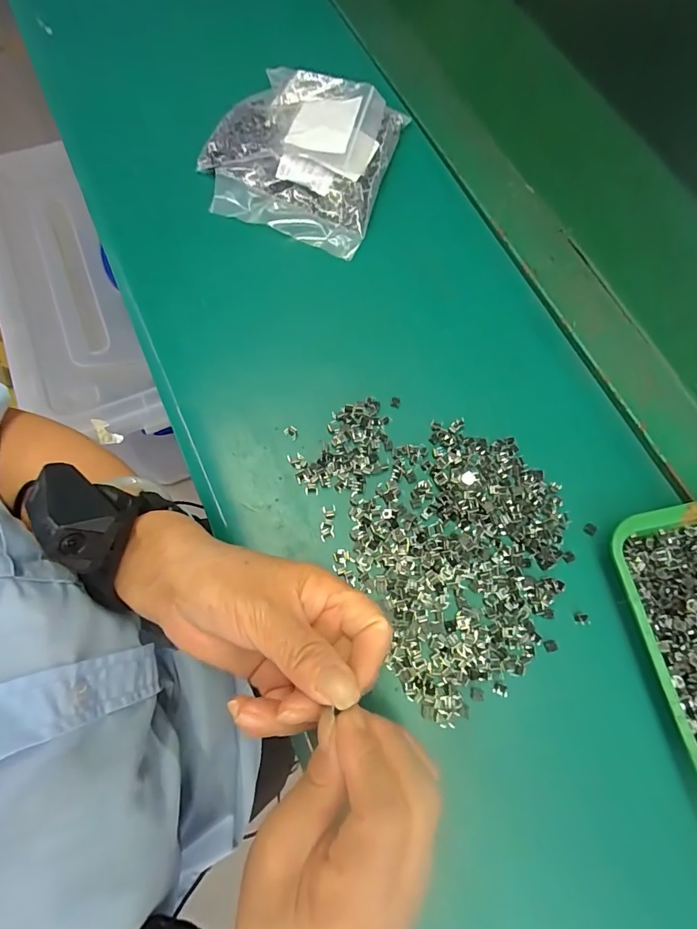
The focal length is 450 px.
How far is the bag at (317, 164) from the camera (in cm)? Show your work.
Edges: (217, 123), (380, 186)
True size ≈ 14.8 cm
Apparent size = √((380 - 217)² + (186 - 123)²) = 175 px
Depth = focal length · true size / apparent size = 450 · 14.8 / 175 = 38.1 cm
